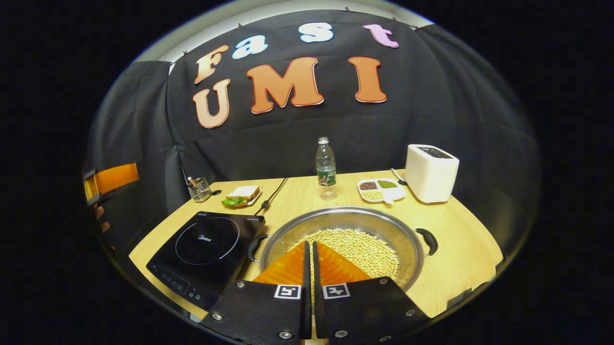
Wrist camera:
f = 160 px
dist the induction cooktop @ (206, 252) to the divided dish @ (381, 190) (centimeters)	56.2
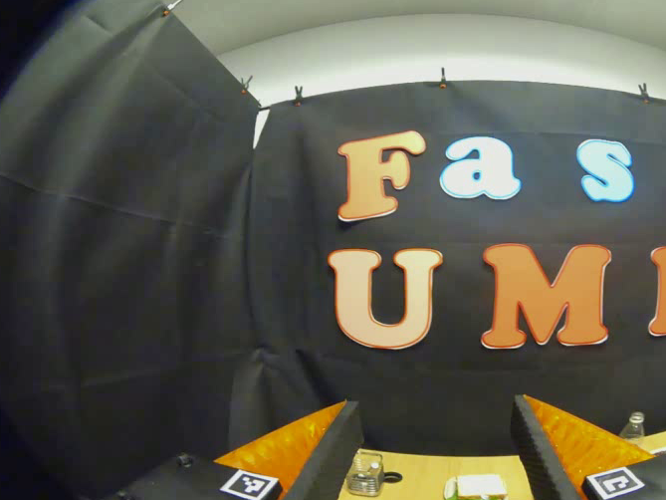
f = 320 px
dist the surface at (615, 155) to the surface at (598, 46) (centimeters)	99.4
